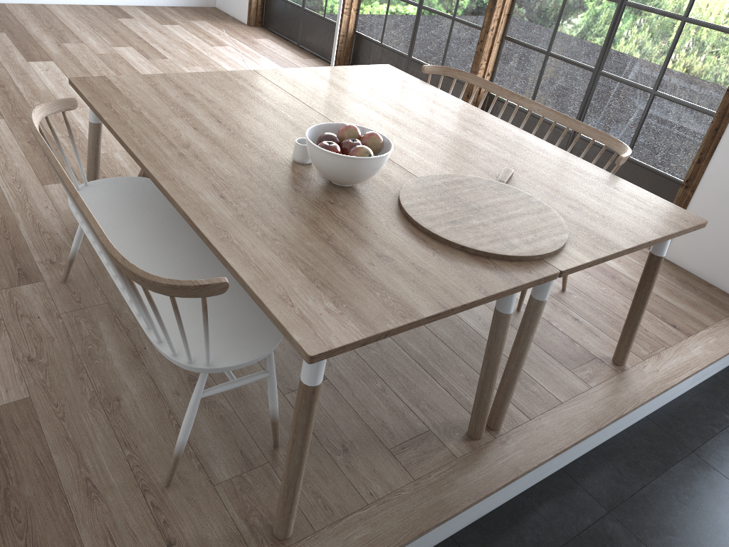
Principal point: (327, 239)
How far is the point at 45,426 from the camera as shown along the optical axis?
209 cm

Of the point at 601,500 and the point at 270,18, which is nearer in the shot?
the point at 601,500

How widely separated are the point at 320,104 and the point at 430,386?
4.59ft

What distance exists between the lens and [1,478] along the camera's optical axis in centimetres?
191

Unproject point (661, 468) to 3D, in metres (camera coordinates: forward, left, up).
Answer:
(2.52, -1.34, -0.91)

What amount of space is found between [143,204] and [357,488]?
1.36 m

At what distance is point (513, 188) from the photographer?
2417mm

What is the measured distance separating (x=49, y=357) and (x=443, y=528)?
1.54 m

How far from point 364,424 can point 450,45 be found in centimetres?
367

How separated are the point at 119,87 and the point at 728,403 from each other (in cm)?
315

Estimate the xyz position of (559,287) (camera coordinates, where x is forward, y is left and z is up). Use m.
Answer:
(3.33, -1.23, -0.25)

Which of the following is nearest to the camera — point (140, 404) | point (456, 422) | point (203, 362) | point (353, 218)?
point (203, 362)

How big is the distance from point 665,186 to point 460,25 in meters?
2.04

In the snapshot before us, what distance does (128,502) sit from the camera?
190 cm

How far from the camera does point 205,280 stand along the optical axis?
1550mm

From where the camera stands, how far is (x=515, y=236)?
207 centimetres

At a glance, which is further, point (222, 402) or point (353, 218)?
point (222, 402)

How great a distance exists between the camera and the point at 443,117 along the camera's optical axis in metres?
3.09

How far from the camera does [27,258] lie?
288 cm

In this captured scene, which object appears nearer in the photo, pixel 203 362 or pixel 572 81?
pixel 203 362

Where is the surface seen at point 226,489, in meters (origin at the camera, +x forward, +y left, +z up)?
(1.99, 0.32, -0.79)

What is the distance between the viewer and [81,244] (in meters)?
3.03

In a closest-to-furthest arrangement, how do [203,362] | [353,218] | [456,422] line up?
[203,362] < [353,218] < [456,422]
